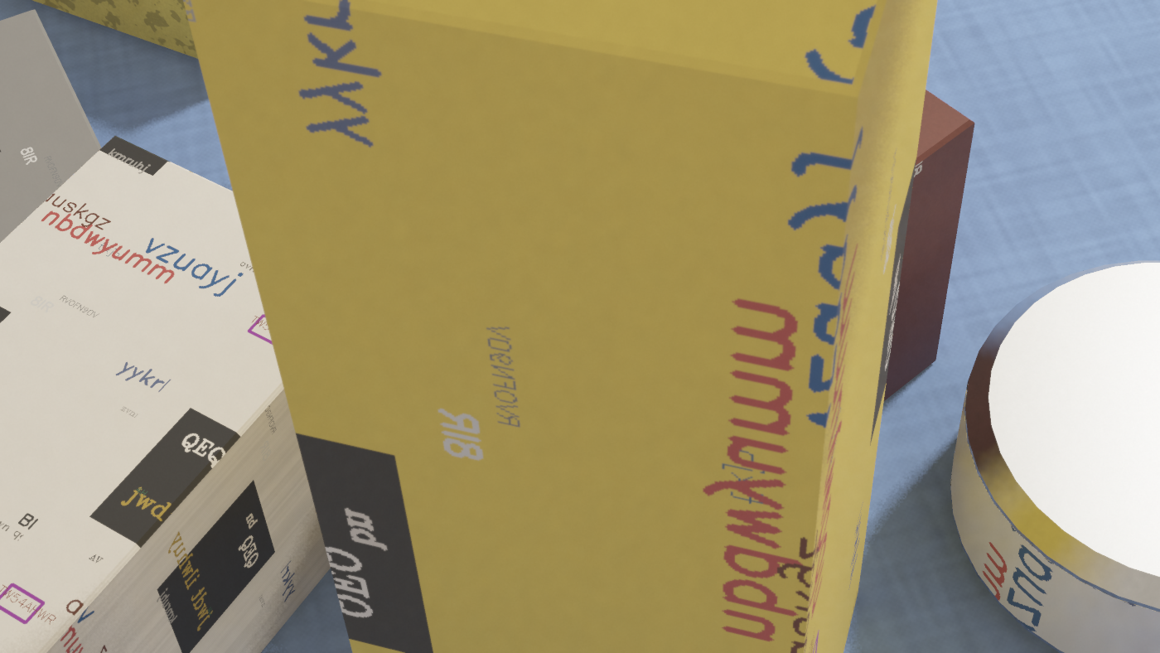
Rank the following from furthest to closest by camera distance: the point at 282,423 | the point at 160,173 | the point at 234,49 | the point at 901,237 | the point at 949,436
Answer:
the point at 949,436, the point at 160,173, the point at 282,423, the point at 901,237, the point at 234,49

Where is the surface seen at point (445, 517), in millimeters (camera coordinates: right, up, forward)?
(-19, -27, 271)

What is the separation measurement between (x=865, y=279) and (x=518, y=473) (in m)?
0.052

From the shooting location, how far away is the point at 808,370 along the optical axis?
22.3cm

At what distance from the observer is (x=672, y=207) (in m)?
0.208

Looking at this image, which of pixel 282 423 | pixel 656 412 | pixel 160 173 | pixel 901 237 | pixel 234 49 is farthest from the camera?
pixel 160 173

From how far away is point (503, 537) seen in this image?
27.1 centimetres

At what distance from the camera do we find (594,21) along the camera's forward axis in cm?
19.5

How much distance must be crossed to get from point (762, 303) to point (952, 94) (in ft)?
0.915

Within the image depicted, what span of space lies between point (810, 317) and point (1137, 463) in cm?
17.2

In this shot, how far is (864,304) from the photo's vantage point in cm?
25.1

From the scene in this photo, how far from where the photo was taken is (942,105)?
14.65 inches

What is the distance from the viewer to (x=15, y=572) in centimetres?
32.9

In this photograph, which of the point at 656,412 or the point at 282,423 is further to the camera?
the point at 282,423

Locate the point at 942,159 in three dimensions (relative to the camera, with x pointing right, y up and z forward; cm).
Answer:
(6.9, 3.2, 37.0)

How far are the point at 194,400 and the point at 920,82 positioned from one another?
0.489 feet

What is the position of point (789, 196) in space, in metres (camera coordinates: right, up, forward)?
(0.022, 0.013, 0.202)

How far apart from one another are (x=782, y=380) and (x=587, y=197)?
34 mm

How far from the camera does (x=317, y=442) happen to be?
26.6 centimetres

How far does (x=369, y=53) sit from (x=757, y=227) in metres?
0.045

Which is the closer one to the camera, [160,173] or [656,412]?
[656,412]

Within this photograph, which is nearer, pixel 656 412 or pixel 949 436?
pixel 656 412

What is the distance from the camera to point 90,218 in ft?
1.245
